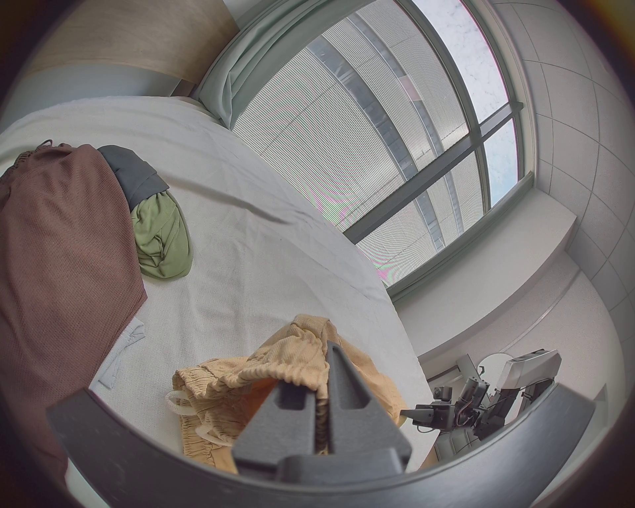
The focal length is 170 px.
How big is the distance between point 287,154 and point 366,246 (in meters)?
1.041

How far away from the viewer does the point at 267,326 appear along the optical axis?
286mm

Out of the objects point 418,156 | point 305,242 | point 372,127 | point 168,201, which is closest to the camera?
point 168,201

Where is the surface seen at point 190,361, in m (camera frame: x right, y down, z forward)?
(-0.154, 0.129, 0.156)

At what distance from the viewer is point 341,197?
52.28 inches

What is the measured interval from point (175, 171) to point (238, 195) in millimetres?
189

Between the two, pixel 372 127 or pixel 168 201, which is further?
pixel 372 127

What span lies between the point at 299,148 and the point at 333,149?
23.8 centimetres

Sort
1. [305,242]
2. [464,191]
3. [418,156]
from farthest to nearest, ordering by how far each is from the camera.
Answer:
[464,191], [418,156], [305,242]

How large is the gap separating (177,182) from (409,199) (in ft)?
4.991

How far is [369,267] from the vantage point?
142.7cm

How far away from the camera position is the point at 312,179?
1.187m

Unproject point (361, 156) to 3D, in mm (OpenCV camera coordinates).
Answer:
(328, -715, 1130)

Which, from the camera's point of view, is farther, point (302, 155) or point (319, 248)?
point (302, 155)

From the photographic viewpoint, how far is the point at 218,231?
328mm

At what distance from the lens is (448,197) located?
53.62 inches

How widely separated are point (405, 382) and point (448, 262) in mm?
1706

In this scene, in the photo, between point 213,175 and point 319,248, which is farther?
point 319,248

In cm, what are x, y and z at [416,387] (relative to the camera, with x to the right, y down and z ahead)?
(47.0, 62.8, 60.5)

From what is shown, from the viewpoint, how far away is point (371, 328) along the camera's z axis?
63.4 centimetres

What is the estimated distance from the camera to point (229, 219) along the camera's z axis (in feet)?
1.235

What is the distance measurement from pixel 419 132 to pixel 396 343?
4.910ft

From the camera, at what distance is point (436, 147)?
1136 millimetres
